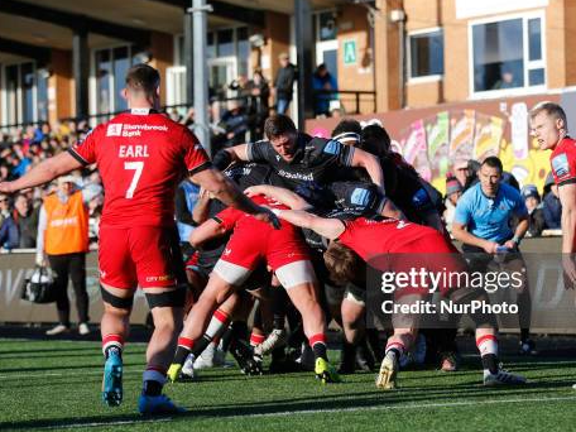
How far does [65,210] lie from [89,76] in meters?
19.4

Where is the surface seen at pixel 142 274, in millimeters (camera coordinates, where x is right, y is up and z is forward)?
(-906, -365, 9181)

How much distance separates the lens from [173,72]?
126 feet

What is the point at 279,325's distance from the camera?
42.2 ft

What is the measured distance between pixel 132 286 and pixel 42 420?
3.33 ft

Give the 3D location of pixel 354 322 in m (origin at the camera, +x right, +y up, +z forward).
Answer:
(0.55, -0.89, 12.26)

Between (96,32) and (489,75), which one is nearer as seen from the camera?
(489,75)

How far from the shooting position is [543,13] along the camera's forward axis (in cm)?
2864

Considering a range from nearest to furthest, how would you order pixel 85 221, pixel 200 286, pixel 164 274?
pixel 164 274
pixel 200 286
pixel 85 221

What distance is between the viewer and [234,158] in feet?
41.1

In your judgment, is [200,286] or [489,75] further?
[489,75]

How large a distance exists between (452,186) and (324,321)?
7.28m

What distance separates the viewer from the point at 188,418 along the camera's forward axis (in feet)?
29.2

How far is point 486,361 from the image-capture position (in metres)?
11.1

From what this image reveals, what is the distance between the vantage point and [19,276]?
23.4m

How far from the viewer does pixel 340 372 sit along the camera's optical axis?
41.0ft

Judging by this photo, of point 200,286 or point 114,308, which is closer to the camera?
point 114,308

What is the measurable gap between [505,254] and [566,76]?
1486 centimetres

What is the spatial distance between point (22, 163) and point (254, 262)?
68.2ft

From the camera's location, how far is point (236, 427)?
8.33m

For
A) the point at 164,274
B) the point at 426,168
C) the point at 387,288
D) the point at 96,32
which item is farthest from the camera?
the point at 96,32

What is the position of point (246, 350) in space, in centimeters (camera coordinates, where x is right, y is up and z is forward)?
(-35, -116, 1277)

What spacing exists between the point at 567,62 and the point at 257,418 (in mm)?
20649
